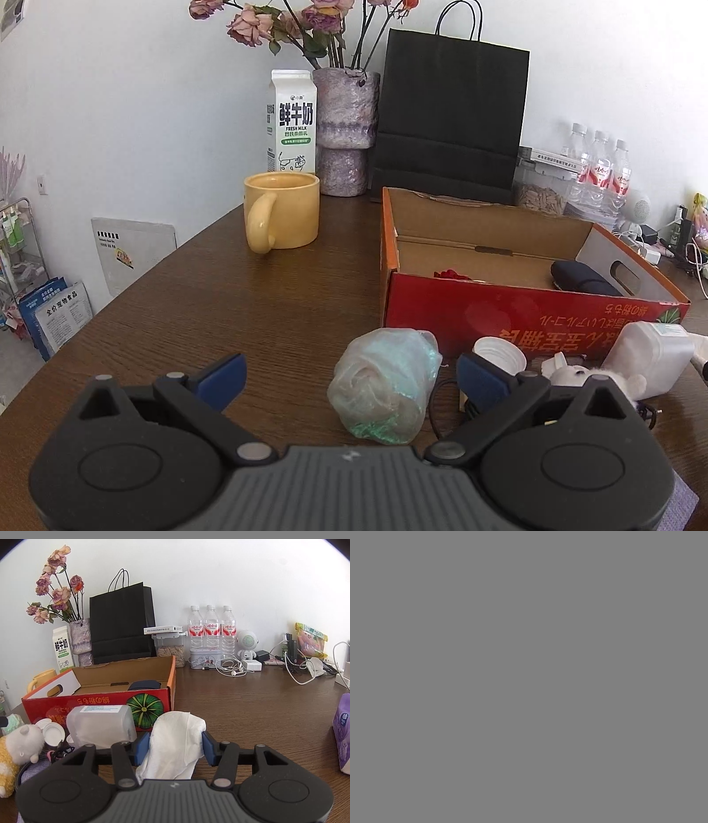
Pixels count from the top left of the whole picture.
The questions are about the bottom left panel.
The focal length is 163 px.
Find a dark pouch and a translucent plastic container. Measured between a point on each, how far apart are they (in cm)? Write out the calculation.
Dark pouch: at (144, 685), depth ≈ 34.7 cm
Translucent plastic container: at (100, 727), depth ≈ 18.1 cm
Offset in the image plane ≈ 6.7 cm
Depth offset = 34.7 - 18.1 = 16.6 cm
Straight-line distance = sqrt(offset in the image plane^2 + depth offset^2) = sqrt(6.7^2 + 16.6^2) = 17.9 cm
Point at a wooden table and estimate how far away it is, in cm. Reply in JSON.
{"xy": [251, 709], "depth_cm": 28.4}
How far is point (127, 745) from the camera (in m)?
0.10
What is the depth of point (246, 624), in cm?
57.5
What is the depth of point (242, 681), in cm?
42.0
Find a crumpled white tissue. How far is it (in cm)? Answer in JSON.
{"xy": [175, 742], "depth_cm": 12.6}
